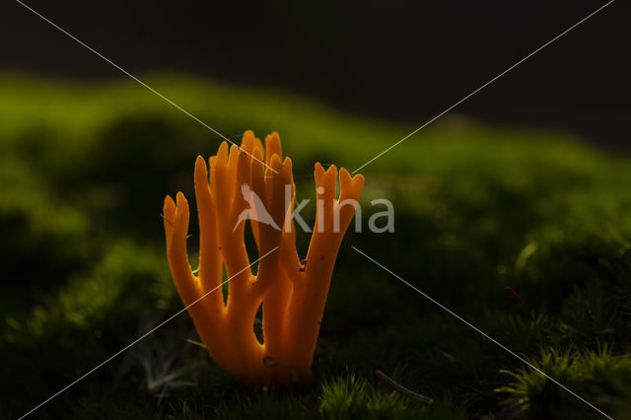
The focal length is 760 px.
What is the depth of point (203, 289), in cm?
16.1
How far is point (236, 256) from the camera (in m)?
0.16
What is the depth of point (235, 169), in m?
0.16
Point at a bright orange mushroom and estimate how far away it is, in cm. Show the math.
Pixel: (276, 261)
Edge pixels: (250, 131), (260, 384)
Size in the image = √((260 - 250)² + (384 - 131)²) = 253 px
Actual size ≈ 5.3 cm
Depth = focal length · actual size / size in the image = 760 · 5.3 / 253 = 15.9 cm
